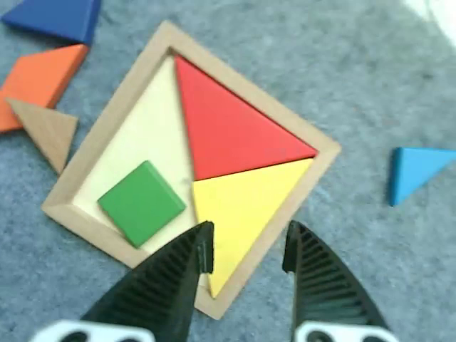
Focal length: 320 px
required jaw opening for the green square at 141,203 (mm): 35
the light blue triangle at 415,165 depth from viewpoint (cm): 17.6
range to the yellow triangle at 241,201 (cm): 17.5
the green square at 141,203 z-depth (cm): 17.4
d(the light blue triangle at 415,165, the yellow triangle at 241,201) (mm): 97
